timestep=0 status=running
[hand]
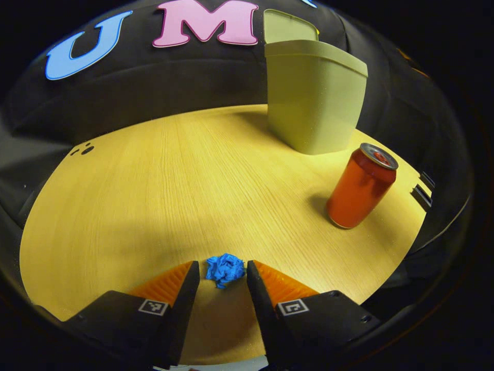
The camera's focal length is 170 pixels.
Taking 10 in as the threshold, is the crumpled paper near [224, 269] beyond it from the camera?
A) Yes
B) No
B) No
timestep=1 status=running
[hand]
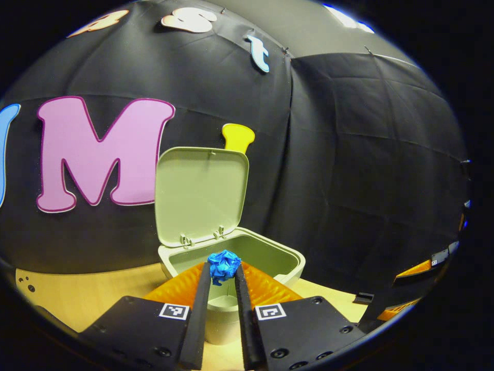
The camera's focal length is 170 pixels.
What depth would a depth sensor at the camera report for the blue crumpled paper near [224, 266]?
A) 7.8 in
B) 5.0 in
B) 5.0 in
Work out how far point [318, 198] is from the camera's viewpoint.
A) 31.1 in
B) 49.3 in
A) 31.1 in
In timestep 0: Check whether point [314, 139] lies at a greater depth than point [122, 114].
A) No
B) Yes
A) No
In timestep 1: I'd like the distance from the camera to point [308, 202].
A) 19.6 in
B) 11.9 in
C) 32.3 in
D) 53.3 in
C) 32.3 in
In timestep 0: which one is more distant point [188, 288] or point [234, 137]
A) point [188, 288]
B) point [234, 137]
B) point [234, 137]
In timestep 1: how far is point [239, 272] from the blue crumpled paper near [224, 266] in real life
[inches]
0.6 in
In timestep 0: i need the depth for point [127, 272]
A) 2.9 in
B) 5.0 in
B) 5.0 in
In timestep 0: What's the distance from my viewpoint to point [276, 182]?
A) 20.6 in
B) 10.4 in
B) 10.4 in
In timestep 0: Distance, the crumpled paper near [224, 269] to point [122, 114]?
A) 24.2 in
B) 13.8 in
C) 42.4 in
A) 24.2 in
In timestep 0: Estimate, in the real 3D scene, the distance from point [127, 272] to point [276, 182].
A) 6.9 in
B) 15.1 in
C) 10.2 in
C) 10.2 in
